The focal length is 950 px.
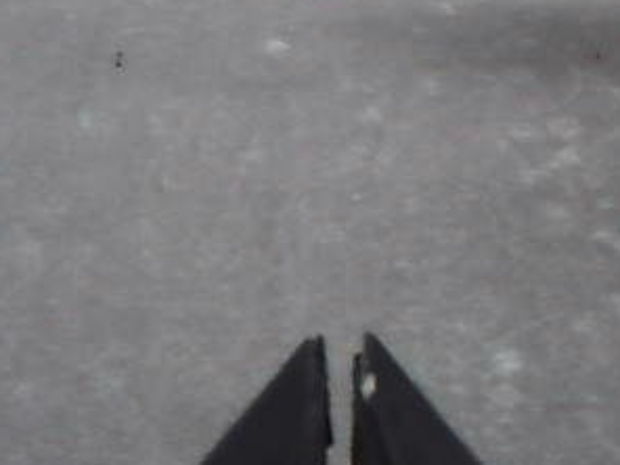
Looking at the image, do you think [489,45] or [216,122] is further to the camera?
[489,45]

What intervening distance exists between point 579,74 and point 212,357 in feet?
0.811

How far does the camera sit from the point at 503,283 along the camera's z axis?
32.7cm

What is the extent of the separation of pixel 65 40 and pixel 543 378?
0.305m

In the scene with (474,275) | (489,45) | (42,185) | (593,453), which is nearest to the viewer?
(593,453)

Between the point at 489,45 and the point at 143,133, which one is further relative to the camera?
the point at 489,45

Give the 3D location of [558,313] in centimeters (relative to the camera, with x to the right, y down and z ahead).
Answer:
(8.2, 2.6, 31.5)

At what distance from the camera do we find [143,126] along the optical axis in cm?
41.1

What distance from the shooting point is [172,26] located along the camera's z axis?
494 mm

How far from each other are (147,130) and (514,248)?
16.6cm

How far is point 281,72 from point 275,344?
0.610ft

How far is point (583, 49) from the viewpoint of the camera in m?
0.473

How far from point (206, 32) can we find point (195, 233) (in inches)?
6.80

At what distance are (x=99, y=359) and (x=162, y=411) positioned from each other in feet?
0.101

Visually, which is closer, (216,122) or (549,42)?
(216,122)

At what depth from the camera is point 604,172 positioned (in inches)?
15.06

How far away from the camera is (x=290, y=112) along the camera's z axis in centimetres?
42.1

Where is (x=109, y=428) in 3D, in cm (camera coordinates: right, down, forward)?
(-5.6, 5.5, 27.7)

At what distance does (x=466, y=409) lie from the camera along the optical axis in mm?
282

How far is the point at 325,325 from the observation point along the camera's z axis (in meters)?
0.310

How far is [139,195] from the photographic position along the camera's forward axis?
0.369 meters

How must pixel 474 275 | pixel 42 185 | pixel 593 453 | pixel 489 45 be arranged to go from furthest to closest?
pixel 489 45
pixel 42 185
pixel 474 275
pixel 593 453

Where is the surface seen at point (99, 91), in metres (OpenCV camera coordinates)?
(-0.097, -0.065, 0.438)
